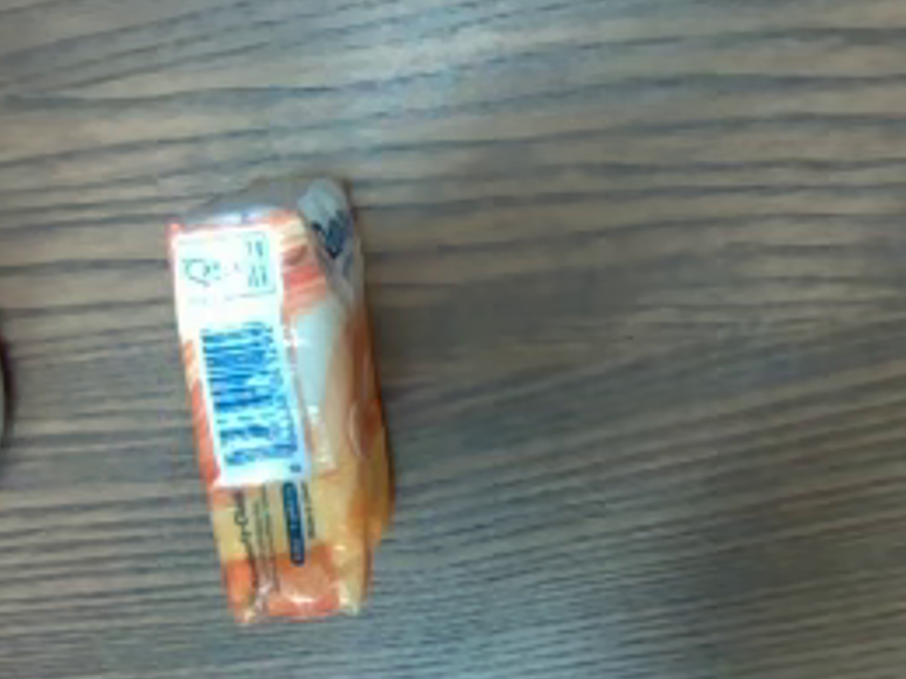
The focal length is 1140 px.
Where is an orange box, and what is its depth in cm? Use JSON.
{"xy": [271, 306], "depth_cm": 19.1}
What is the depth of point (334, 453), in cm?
19.8
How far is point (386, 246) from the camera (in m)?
0.243
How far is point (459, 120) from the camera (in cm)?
23.9
